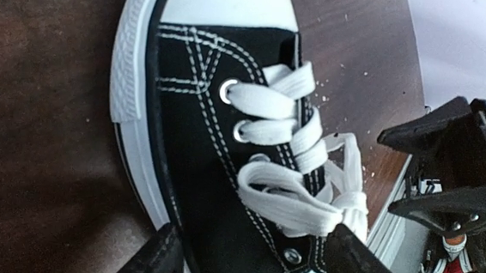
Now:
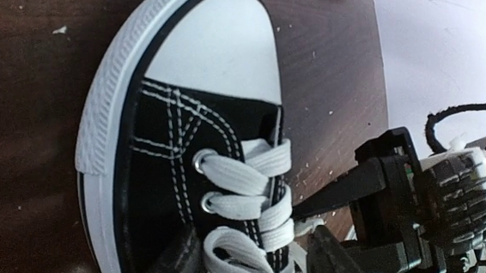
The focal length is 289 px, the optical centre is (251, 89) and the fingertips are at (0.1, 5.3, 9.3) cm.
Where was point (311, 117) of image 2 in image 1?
[347, 74]
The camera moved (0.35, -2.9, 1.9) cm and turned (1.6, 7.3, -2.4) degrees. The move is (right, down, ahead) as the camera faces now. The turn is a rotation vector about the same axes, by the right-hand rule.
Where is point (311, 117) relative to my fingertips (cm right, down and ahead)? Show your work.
Match in image 1: (347, 74)
Lens distortion: small
Without the rotation = (347, 74) rotated by (-1.6, -7.3, 2.4) degrees = (308, 86)
Shift in y = 86 - 117 = -31 px
Pixels from centre = 86 - 89 = -3 px
Depth = (focal length * move down - pixels from centre * move ahead) / shift = (289 * (-2.9) - (-3) * 1.9) / (-31) = (-838.1 - (-5.7)) / (-31) = -832.4 / (-31) = 26.9 cm
Right of the camera = (x - centre x) * depth / focal length = (311 - 251) * 26.9 / 289 = 5.6 cm
Down from the camera = (y - centre y) * depth / focal length = (117 - 89) * 26.9 / 289 = 2.6 cm
From the fingertips = (right, down, depth) - fingertips = (5.6, 2.6, 26.9) - (0.1, 5.3, 9.3) = (5.5, -2.7, 17.6) cm
Is that point where the fingertips would close? no
